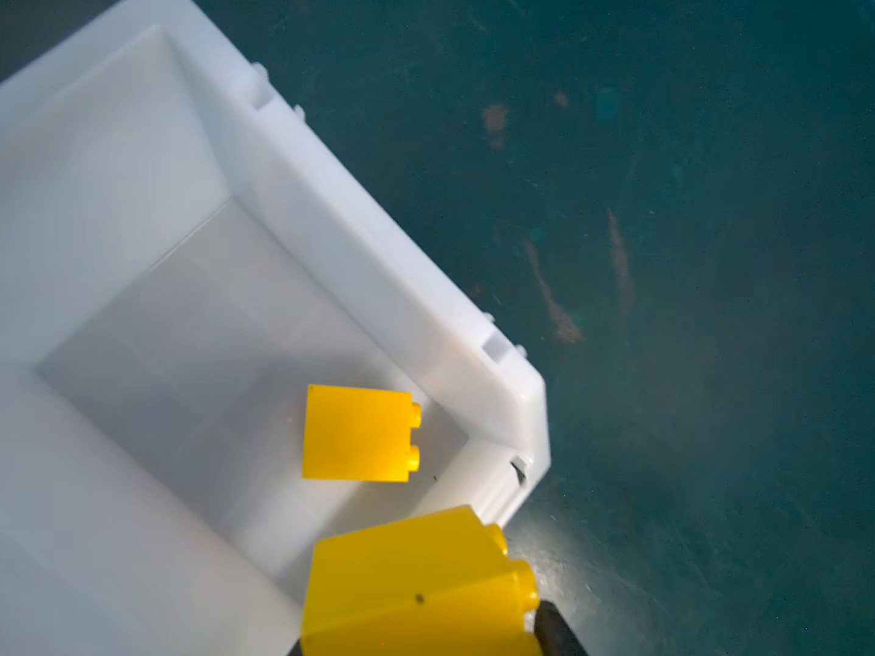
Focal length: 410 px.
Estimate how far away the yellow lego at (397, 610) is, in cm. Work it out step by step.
True size ≈ 4.4 cm
Edge pixels: (304, 610), (536, 610)
Apparent size = 536 - 304 = 232 px
Distance = focal length × true size / apparent size = 410 × 4.4 / 232 = 7.8 cm
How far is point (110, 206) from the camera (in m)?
0.123
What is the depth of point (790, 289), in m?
0.241
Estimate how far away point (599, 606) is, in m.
0.203
